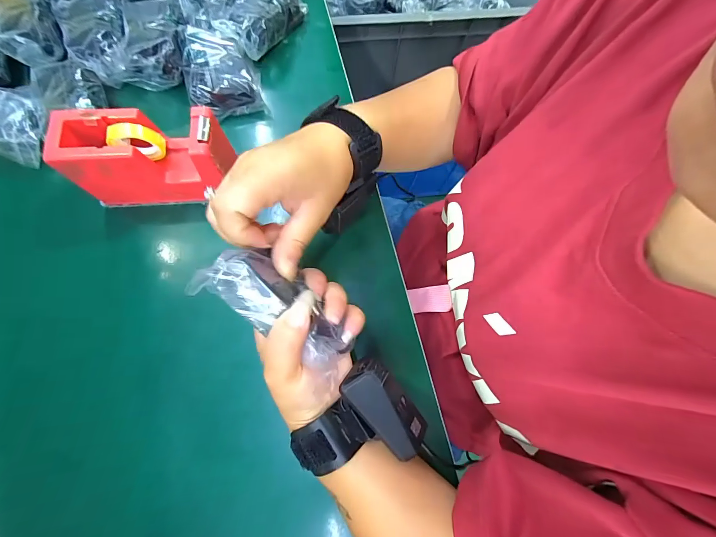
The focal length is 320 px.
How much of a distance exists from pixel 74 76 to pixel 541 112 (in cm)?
41.2

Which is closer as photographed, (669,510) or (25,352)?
(669,510)

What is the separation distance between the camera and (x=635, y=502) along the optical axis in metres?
0.133

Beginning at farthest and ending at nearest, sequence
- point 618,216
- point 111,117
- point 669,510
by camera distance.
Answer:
point 111,117 > point 618,216 > point 669,510

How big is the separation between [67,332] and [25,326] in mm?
38

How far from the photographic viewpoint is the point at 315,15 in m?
0.395

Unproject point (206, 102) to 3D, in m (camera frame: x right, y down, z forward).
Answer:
(-0.158, -0.173, 0.334)

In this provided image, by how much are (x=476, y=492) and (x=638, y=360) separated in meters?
0.135

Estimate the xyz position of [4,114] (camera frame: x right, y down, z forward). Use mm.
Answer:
(-339, -147, 306)

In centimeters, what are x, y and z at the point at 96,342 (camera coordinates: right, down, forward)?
(-32.3, 9.1, 39.5)

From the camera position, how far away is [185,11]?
35.7 cm

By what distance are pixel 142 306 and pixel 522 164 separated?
18.31 inches

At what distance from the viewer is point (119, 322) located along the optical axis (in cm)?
41.1

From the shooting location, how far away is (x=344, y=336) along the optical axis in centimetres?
22.1

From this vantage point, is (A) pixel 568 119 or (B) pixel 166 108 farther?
(B) pixel 166 108

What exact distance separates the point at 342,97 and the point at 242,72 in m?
0.110

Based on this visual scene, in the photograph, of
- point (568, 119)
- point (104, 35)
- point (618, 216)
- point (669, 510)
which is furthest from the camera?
point (104, 35)

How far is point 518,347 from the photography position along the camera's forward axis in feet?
0.631

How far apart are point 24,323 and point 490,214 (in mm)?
506

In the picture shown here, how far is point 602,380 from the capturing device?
5.79 inches

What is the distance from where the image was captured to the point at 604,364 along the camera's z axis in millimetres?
148

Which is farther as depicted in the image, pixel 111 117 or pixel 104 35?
pixel 104 35

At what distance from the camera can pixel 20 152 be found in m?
0.311
